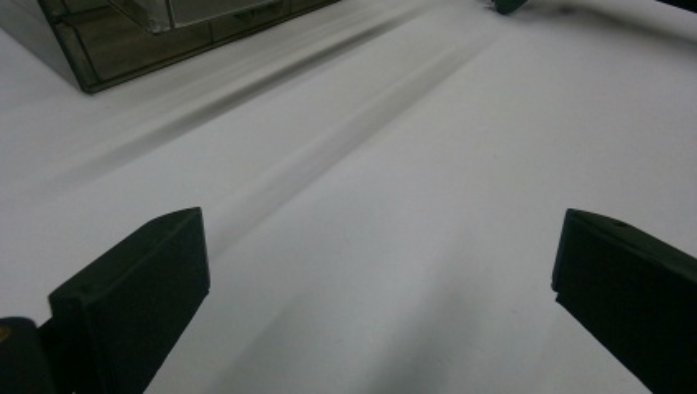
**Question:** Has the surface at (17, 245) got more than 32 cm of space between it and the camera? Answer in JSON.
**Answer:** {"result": false}

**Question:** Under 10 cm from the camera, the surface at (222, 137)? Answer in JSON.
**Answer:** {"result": false}

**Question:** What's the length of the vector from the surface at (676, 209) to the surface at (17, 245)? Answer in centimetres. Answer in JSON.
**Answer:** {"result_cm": 30.3}

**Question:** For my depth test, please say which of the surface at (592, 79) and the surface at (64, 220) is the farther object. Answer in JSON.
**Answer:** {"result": "surface at (592, 79)"}

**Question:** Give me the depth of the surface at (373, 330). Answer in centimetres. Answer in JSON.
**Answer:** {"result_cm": 12.6}

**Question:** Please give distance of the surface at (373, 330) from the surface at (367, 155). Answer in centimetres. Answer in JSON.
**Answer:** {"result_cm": 9.2}

